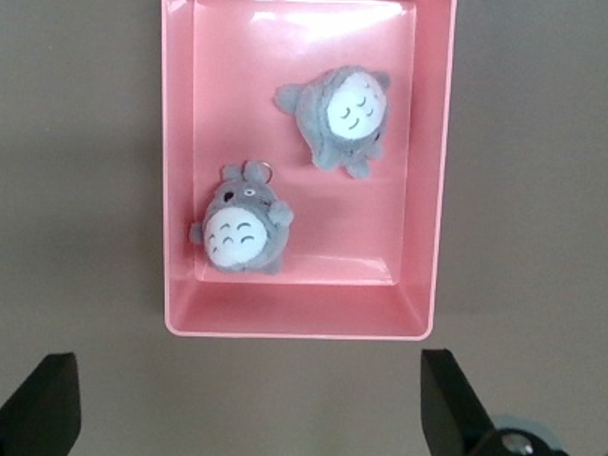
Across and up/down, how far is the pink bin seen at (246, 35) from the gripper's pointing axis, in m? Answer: The alignment correction needed for the pink bin seen at (246, 35) in the gripper's frame is 0.026 m left and 0.125 m up.
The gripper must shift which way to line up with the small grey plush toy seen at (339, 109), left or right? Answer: Right for the small grey plush toy seen at (339, 109).
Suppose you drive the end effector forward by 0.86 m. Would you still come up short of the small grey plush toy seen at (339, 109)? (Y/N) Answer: N
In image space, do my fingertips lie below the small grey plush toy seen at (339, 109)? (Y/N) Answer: Y.
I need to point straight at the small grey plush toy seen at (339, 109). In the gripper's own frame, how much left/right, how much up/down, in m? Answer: To line the gripper up with the small grey plush toy seen at (339, 109) in its own frame, it should move 0.059 m right and 0.055 m up.
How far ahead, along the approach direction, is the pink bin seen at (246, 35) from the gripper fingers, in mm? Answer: 428 mm from the fingertips.
